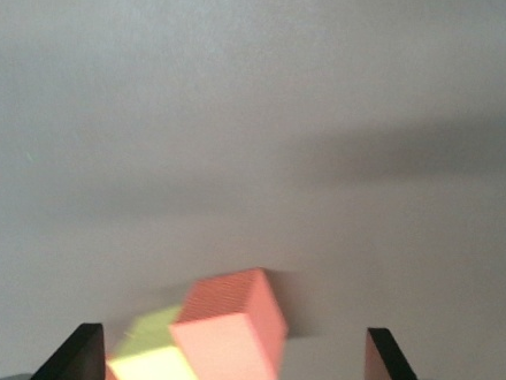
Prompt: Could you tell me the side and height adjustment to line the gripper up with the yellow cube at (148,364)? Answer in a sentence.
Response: For a straight-on approach to the yellow cube at (148,364), shift the end effector 7.7 centimeters to the left and 9.1 centimeters down.

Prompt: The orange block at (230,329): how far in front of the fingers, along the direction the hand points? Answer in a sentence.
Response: Looking down the gripper's axis, the fingertips are behind the orange block at (230,329) by 14.2 centimeters.

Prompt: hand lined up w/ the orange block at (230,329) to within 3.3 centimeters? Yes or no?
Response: no

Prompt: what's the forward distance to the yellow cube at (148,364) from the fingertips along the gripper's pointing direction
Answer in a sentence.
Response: The gripper's remaining advance to be level with the yellow cube at (148,364) is 16.5 centimeters.

